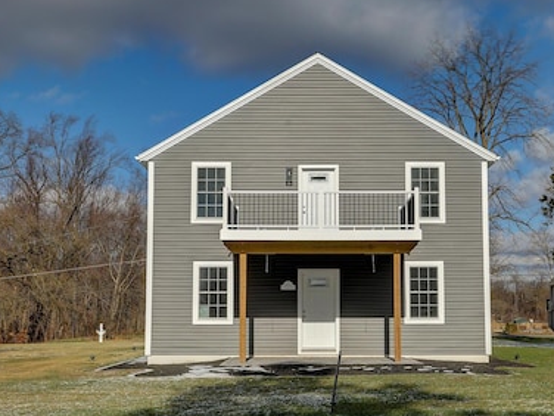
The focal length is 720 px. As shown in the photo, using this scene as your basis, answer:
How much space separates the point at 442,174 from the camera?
19.9 meters

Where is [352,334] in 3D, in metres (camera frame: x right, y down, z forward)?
(2.09, 3.47, 19.70)

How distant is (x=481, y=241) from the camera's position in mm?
19577

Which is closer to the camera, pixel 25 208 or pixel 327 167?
pixel 327 167

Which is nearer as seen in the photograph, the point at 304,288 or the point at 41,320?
the point at 304,288

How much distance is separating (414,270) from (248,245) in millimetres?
4943

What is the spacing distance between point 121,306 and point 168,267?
103 ft

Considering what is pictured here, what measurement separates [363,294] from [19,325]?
97.6 feet

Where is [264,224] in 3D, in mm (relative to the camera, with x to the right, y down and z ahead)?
(-333, 464, 19649)

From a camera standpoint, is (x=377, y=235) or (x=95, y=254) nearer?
(x=377, y=235)

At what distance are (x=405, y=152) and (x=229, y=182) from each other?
4.96 metres

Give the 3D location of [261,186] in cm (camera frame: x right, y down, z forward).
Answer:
(-42, -58, 1999)

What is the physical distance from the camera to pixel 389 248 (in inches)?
696

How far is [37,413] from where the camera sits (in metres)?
10.1

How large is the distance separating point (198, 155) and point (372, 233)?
18.6 feet

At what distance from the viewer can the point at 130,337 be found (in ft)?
140

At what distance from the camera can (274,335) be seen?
1983cm

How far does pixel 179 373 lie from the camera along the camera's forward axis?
53.6ft

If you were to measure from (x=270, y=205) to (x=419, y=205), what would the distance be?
159 inches

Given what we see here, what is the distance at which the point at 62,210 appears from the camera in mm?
49333

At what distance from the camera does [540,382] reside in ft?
45.6
